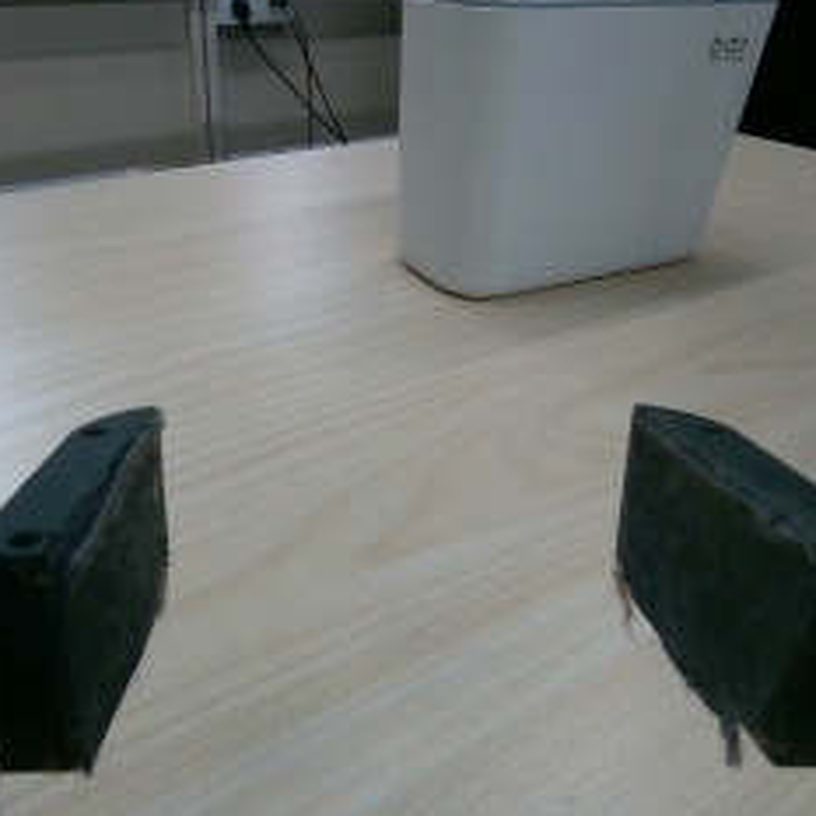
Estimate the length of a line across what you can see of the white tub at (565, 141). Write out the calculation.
Real size ≈ 14.4 cm
Edge pixels: (400, 140), (733, 140)
Size in the image = 733 - 400 = 333 px
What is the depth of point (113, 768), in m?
0.142
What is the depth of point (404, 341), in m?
0.290
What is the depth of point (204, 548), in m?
0.192
